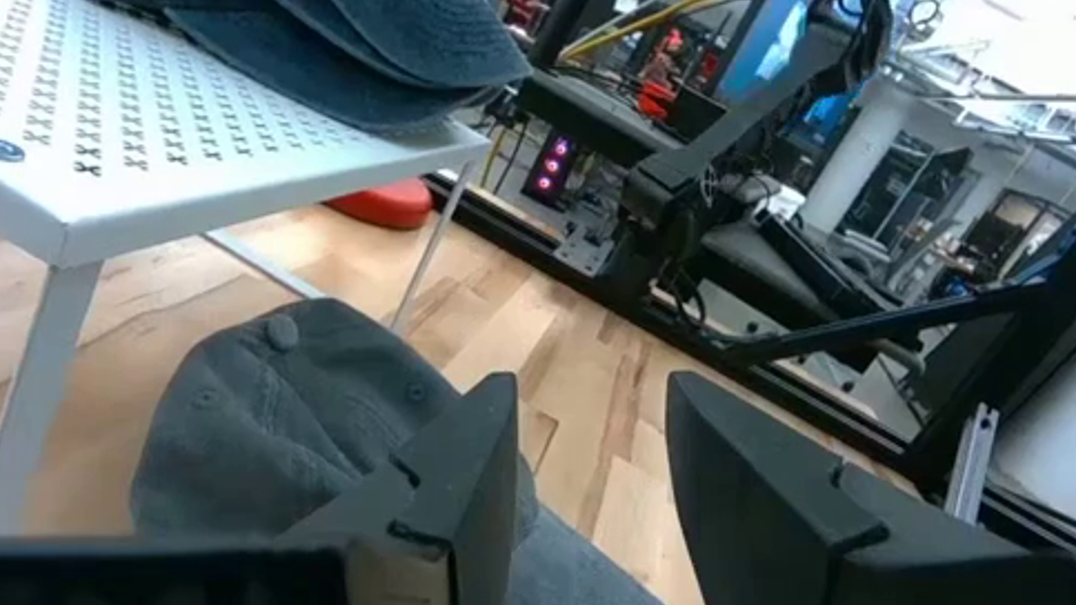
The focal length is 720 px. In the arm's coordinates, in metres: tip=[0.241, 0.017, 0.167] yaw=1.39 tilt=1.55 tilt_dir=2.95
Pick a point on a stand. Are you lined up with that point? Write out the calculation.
Stand: pixel (123, 174)
Where the gripper would land if lowered straight down: below the picture
Gap right in the picture ≈ -0.109 m
Gap up in the picture ≈ 0.083 m
Picture right, in the arm's axes = (cos(yaw), sin(yaw)) = (cos(1.39), sin(1.39)) = (0.180, 0.984)
Picture up, in the arm's axes = (-sin(yaw), cos(yaw)) = (-0.984, 0.180)
Move = gap right * picture right + gap up * picture up = -0.109 * (0.180, 0.984) + 0.083 * (-0.984, 0.180) = (-0.101, -0.092) m
Target = tip + move = (0.241, 0.017) + (-0.101, -0.092) = (0.140, -0.075) m
Length of the move = sqrt((-0.101)^2 + (-0.092)^2) = 0.137 m
Lined up (within 0.02 m)? 0.137 >= 0.02, so no
